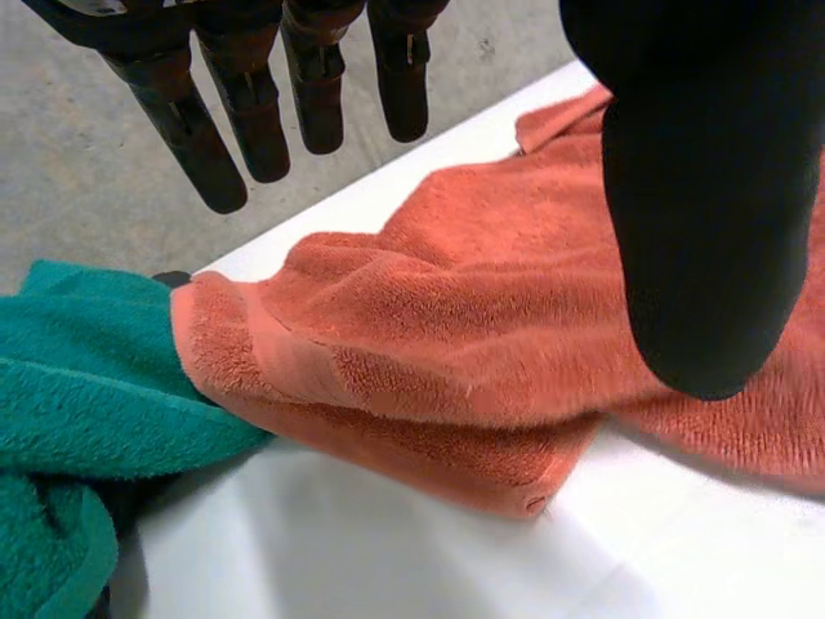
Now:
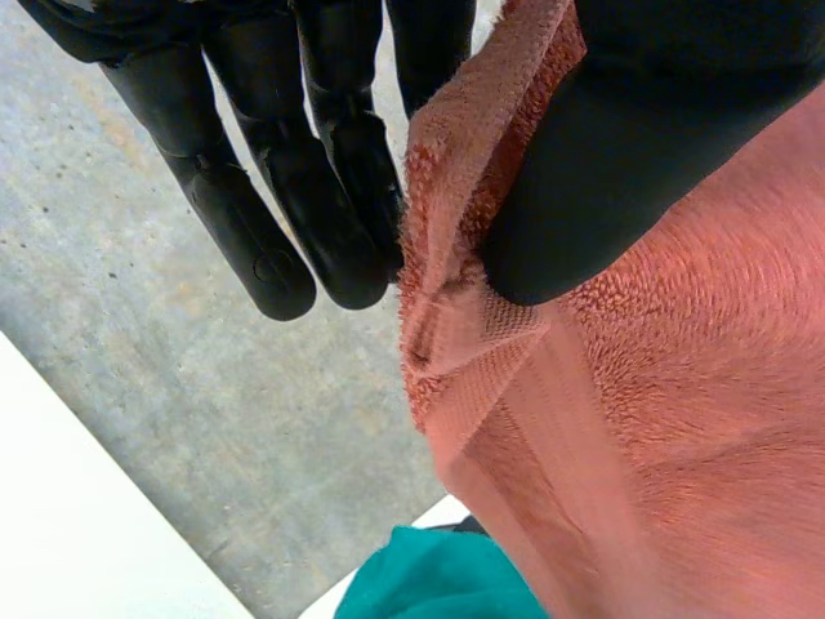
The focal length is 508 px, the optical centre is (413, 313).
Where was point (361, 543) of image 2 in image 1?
hidden
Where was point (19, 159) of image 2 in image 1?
out of view
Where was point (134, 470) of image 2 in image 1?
out of view
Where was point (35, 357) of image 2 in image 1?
out of view
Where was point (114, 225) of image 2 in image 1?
out of view
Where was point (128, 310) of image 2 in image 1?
out of view
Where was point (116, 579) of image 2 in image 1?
out of view
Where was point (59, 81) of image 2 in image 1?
out of view
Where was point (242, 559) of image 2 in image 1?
out of view
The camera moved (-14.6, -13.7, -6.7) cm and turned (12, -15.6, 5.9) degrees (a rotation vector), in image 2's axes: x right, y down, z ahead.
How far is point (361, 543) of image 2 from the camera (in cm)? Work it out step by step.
In image 1: hidden, so can't triangulate
Depth by eye ~ 66.4 cm
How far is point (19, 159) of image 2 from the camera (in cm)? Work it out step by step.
In image 1: out of view, so can't triangulate
Depth by eye ~ 52.2 cm
